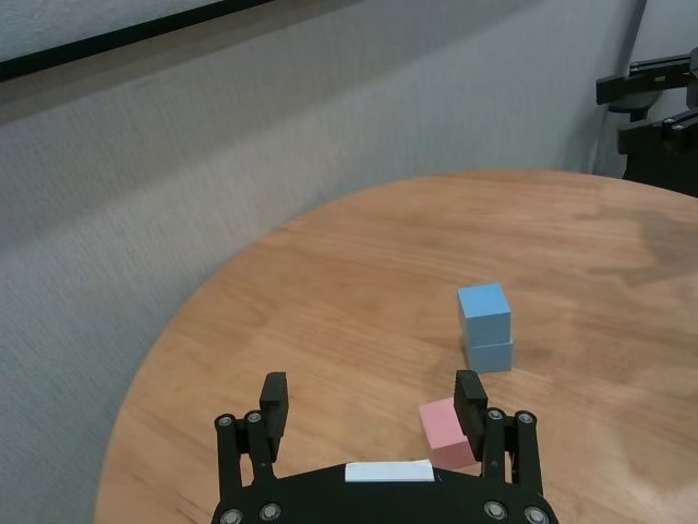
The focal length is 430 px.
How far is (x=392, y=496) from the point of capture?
104 millimetres

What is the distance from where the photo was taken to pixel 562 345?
12.52 inches

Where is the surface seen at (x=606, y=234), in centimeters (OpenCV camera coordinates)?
(25.1, -3.1, 40.5)

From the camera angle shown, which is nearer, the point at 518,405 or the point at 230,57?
the point at 518,405

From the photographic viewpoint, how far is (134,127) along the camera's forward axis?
1.256ft

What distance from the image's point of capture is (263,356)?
0.368 meters

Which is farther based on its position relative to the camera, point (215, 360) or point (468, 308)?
point (215, 360)

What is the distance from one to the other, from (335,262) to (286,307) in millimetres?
76

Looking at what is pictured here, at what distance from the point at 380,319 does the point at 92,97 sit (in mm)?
306

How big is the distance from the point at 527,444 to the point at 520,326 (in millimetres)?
227

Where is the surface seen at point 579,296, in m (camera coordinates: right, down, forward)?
(0.195, 0.025, 0.352)

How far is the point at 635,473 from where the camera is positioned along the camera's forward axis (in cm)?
24.2

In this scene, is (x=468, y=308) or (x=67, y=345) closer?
(x=468, y=308)

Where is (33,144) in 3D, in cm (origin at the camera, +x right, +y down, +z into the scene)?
(-24.6, -9.6, 33.5)

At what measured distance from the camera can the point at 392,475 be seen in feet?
0.370

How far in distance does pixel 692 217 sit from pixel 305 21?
436 millimetres

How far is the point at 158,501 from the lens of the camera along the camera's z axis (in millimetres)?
283

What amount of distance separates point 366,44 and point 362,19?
29 millimetres

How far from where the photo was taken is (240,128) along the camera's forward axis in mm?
455

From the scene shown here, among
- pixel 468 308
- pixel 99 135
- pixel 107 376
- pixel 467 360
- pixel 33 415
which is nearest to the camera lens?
pixel 468 308

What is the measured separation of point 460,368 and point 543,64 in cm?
79.7

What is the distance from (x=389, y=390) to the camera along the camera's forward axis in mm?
317

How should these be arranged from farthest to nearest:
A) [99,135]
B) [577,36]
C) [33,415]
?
[577,36] → [33,415] → [99,135]
